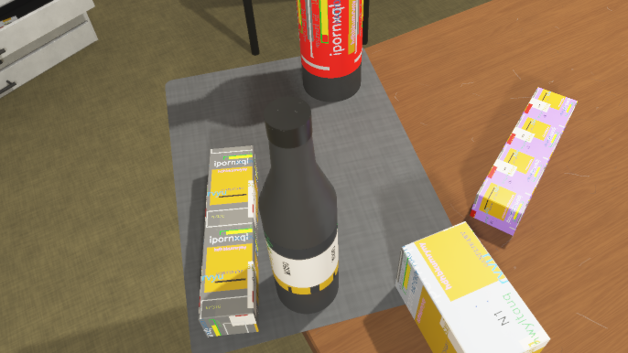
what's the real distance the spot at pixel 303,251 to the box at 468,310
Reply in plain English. Around 5.4 inches.
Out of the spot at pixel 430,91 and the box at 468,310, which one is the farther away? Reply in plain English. My answer is the spot at pixel 430,91.
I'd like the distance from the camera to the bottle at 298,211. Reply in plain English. The depth is 14.9 inches.
